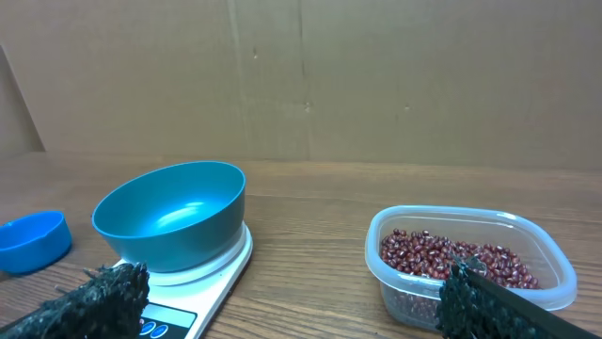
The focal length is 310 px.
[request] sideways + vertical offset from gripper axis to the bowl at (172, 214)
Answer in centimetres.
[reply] 17.4 centimetres to the left / 15.8 centimetres down
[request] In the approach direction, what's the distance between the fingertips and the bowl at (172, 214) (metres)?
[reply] 0.279 metres
